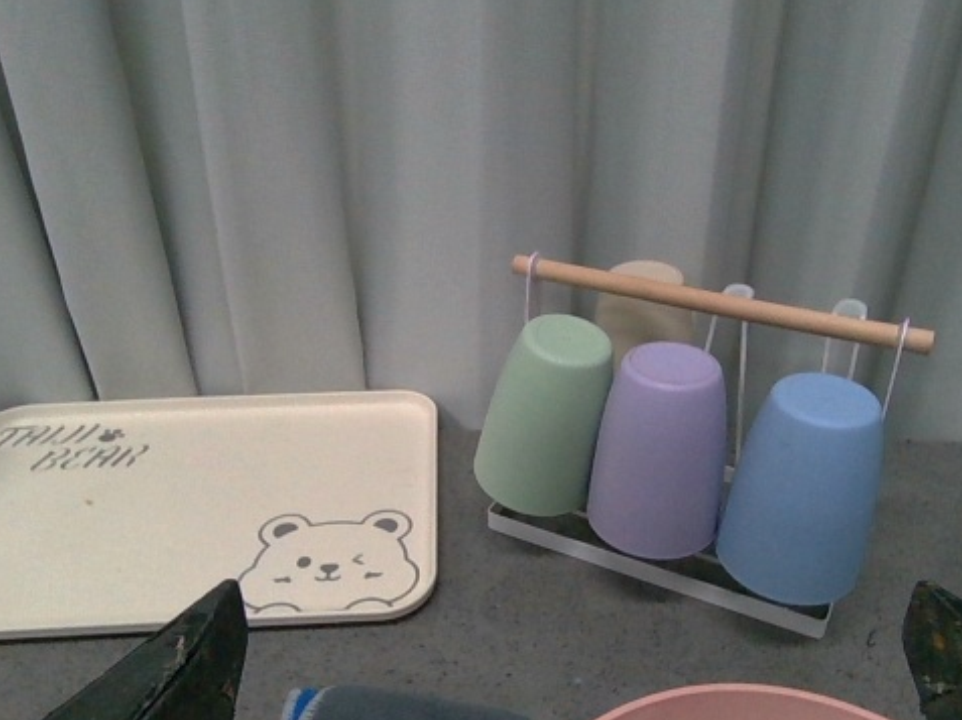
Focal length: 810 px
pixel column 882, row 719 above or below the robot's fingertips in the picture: below
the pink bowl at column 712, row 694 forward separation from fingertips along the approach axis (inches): 5.7
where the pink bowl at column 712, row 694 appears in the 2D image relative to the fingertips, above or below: below
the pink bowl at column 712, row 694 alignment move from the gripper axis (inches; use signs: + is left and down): [-3.1, 7.2]
